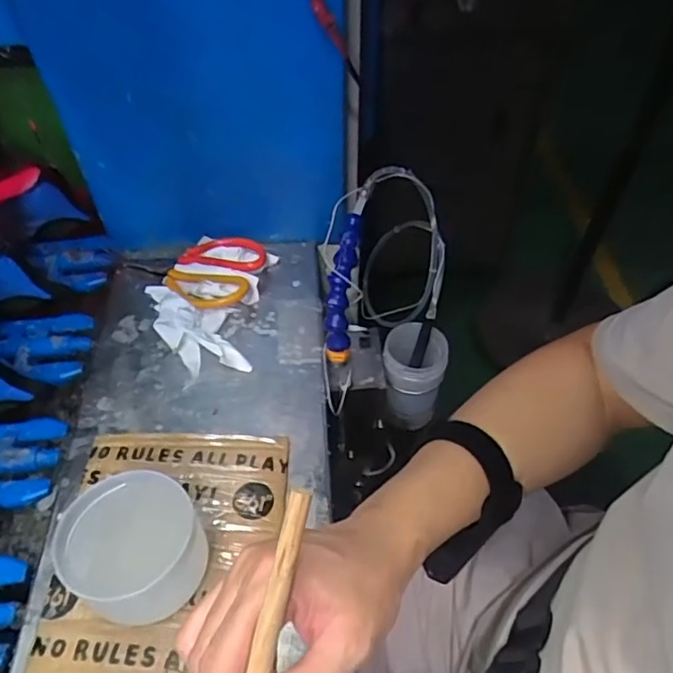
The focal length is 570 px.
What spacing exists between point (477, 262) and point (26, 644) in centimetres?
125.0

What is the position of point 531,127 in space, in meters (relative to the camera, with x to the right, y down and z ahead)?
(0.350, -0.374, 1.025)

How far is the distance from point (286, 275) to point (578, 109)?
67.0 centimetres

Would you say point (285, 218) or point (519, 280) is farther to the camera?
point (519, 280)

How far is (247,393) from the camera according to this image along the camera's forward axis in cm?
56.5

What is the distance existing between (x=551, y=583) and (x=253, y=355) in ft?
1.123

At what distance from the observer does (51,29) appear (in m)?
0.504

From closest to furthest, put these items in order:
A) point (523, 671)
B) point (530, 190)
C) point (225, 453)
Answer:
point (523, 671) → point (225, 453) → point (530, 190)

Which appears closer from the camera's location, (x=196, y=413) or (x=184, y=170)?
(x=196, y=413)

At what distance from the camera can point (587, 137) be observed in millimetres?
1103

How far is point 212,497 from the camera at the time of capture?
1.591ft

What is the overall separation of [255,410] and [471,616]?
269 millimetres

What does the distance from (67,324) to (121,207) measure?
0.504 feet

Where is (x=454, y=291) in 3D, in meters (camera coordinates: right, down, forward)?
(0.324, -0.124, 1.566)

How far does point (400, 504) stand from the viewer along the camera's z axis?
33.1 centimetres

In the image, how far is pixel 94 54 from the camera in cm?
52.2

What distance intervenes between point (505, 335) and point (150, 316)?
1.315 metres

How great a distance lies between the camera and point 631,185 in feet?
4.262

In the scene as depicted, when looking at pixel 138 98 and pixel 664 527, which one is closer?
pixel 664 527

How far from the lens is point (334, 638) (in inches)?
10.55

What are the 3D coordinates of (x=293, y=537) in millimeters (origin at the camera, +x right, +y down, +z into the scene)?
(-19, 88, 250)

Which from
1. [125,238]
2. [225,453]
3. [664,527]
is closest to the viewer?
[664,527]

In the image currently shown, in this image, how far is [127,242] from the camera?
71.4cm
